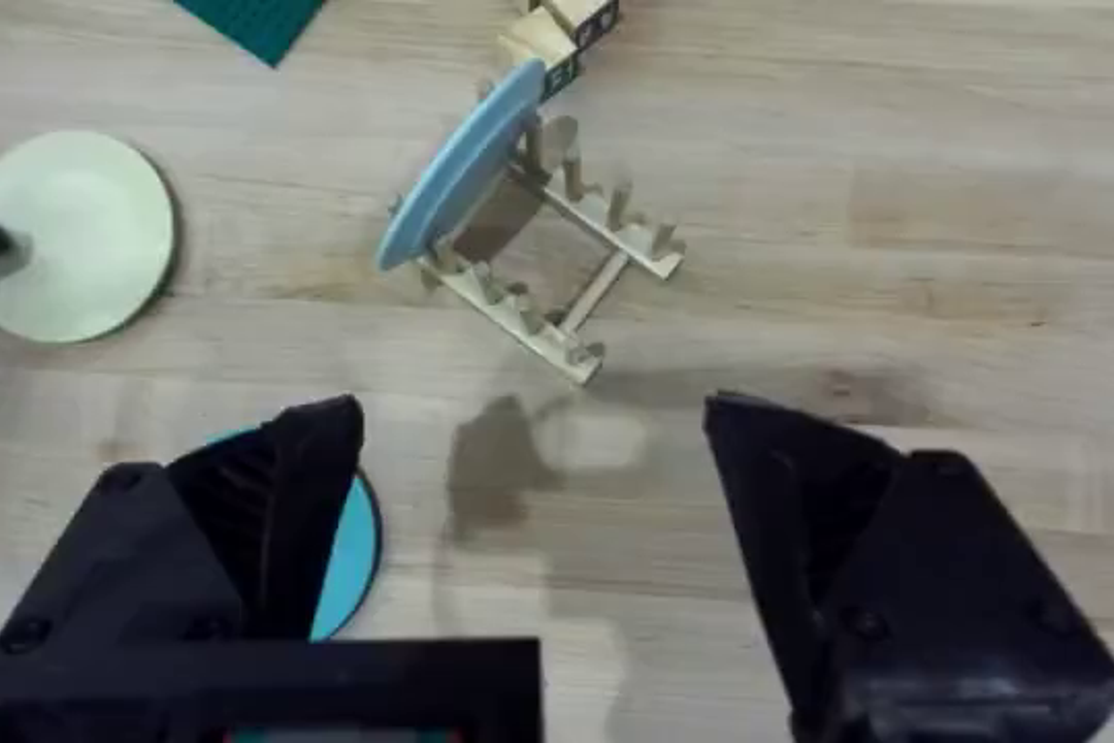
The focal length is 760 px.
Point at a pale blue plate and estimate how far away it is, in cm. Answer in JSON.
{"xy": [461, 159], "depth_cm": 28.5}
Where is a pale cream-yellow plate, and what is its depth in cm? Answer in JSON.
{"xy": [73, 234], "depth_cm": 40.5}
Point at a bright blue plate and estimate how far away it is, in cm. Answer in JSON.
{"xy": [349, 556], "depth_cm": 37.2}
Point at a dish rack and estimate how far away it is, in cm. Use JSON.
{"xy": [562, 261], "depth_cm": 39.2}
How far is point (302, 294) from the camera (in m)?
0.397
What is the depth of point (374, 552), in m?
0.373
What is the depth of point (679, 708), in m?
0.365
